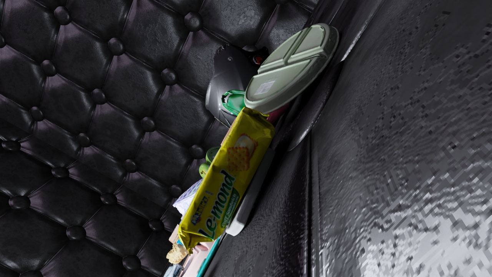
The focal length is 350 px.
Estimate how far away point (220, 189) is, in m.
0.550
